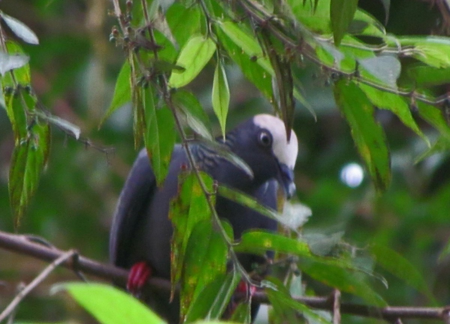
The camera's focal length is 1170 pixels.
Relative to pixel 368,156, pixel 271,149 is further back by 31 centimeters.
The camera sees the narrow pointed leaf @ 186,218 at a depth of 73 centimeters.
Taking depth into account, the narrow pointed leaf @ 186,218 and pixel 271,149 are 31 centimeters apart.
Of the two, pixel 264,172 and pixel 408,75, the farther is pixel 264,172.
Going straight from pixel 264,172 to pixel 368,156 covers 31 centimeters.
